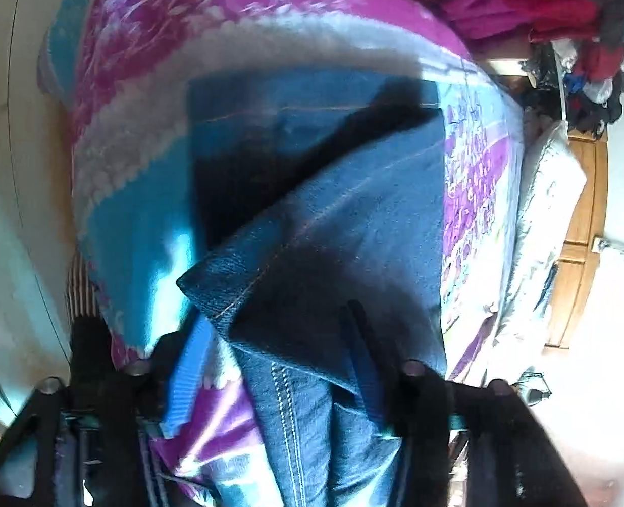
| depth reading for the spot at pixel (371, 226) | 169 millimeters. |
| range to the spot at pixel (451, 146) | 322 millimeters. |
| d(the spot at pixel (224, 198), the spot at pixel (258, 64)) | 59 millimeters. |
| front-most of the spot at pixel (426, 470), the spot at pixel (210, 131) | The spot at pixel (426, 470). |
| camera depth of the spot at pixel (258, 64) | 112 millimeters. |
